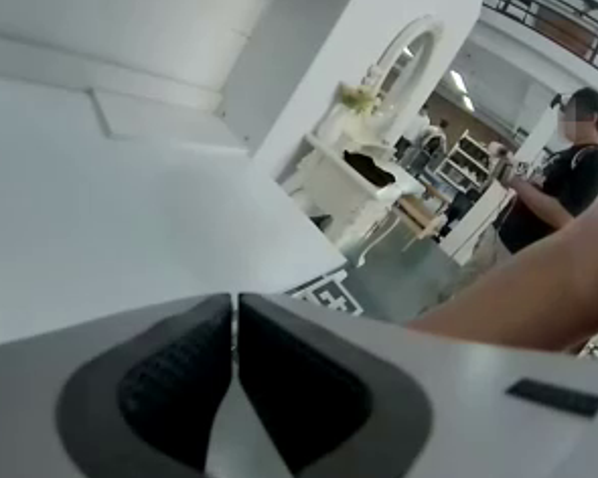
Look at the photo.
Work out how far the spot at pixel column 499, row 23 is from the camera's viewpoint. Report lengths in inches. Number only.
117.7
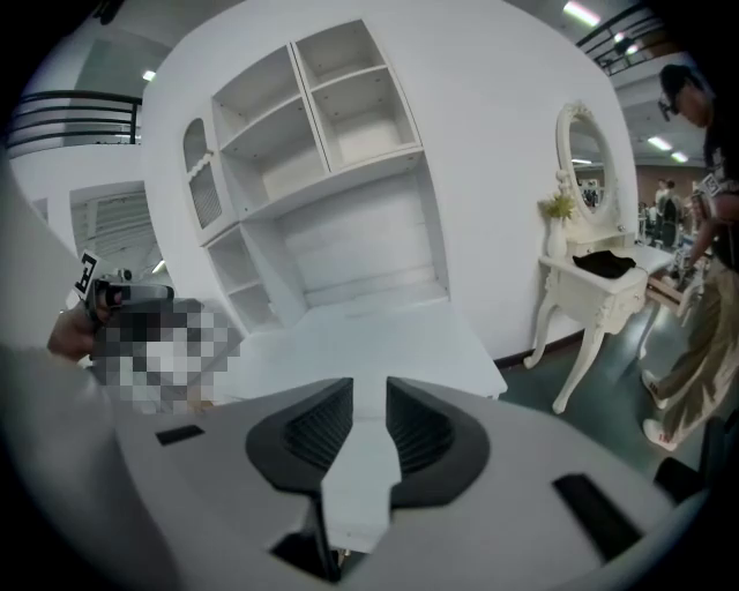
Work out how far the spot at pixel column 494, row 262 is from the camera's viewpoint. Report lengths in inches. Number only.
29.0
